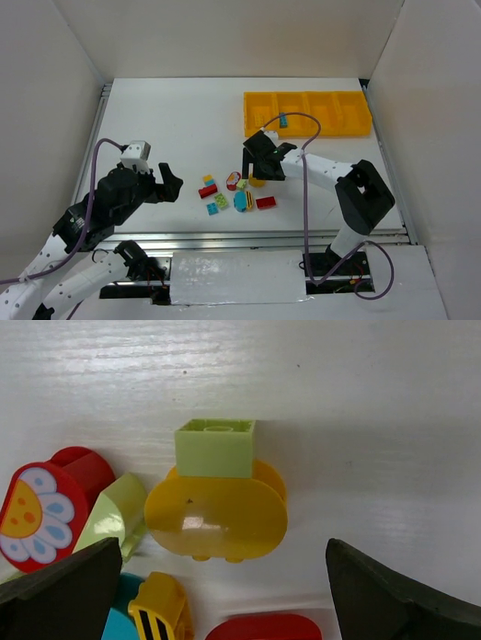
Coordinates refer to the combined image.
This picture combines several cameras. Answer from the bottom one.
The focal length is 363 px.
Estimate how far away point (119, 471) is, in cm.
18.7
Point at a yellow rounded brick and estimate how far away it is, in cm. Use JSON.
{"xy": [214, 515], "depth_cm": 15.6}
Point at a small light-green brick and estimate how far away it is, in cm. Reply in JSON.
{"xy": [216, 447], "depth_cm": 14.5}
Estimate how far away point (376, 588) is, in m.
0.097
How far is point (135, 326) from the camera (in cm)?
16.0
